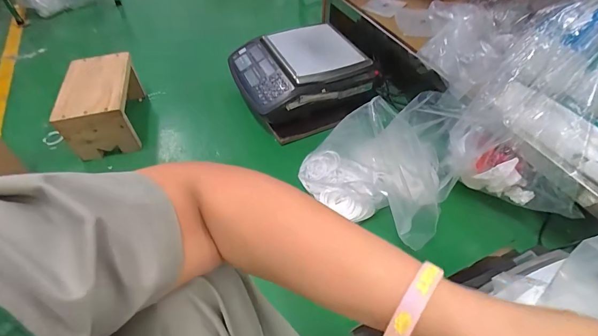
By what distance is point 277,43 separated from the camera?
1047 millimetres

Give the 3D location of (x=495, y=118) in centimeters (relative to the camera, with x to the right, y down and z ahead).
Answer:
(38.2, -9.6, 65.5)

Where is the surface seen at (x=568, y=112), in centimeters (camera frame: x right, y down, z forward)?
(49.8, -10.2, 62.2)

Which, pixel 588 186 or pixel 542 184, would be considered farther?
pixel 542 184

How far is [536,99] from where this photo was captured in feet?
2.081

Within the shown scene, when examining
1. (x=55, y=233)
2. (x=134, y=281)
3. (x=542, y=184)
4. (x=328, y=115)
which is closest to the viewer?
(x=55, y=233)

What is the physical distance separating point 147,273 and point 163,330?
0.063 meters

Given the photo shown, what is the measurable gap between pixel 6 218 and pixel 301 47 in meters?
0.943

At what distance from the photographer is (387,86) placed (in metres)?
1.123

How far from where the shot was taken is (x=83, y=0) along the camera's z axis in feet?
5.358

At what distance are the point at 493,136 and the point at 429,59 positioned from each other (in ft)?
0.980

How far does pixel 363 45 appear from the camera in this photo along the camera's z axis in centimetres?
125.4

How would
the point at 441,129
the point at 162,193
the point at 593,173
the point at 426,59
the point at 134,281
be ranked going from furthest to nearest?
the point at 426,59, the point at 441,129, the point at 593,173, the point at 162,193, the point at 134,281

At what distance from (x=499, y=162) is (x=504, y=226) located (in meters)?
0.192

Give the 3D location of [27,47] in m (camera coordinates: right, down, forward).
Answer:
(-1.142, -0.505, 1.416)

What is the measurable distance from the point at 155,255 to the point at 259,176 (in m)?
0.094

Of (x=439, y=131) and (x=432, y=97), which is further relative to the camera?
(x=439, y=131)

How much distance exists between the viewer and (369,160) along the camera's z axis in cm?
77.0

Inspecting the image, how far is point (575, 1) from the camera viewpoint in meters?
0.624

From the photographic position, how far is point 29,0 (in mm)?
1514

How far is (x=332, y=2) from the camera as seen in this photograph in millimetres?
1168

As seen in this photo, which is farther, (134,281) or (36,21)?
(36,21)

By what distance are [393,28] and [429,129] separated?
0.457 metres
